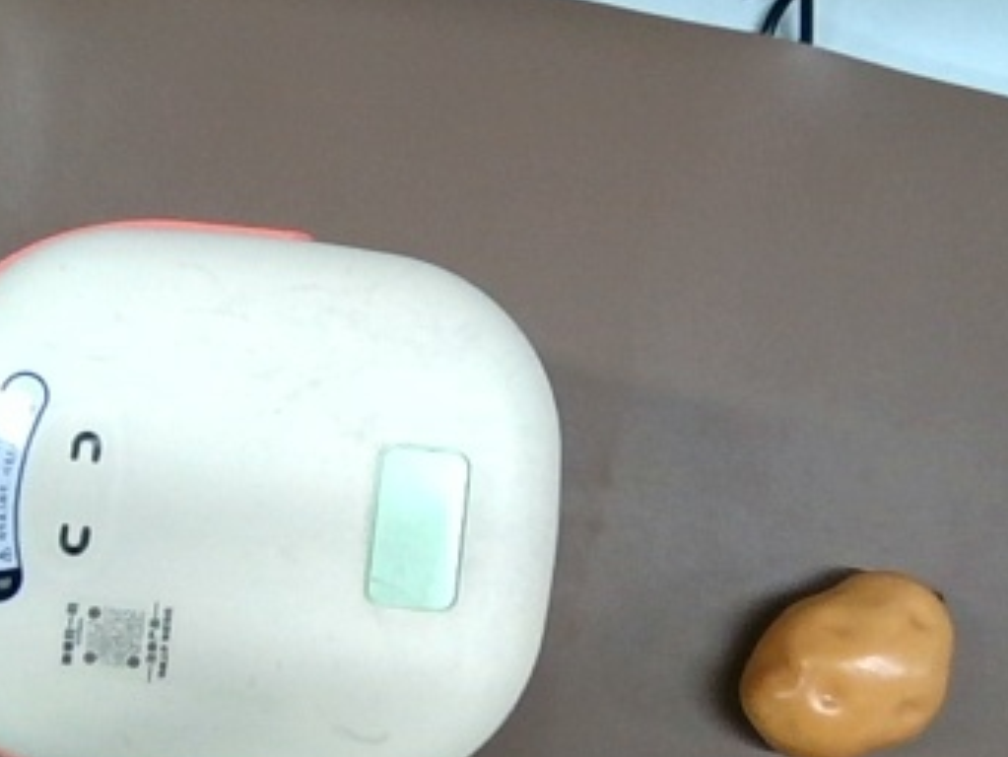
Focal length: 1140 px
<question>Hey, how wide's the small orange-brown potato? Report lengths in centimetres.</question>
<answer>roughly 9.0 cm</answer>
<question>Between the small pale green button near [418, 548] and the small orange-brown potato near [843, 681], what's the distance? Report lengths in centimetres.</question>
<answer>roughly 21.3 cm</answer>
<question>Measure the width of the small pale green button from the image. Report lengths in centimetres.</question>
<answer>roughly 2.5 cm</answer>
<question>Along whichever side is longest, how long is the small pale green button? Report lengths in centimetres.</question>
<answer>roughly 4.4 cm</answer>
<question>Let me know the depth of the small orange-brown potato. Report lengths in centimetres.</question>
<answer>roughly 44.8 cm</answer>
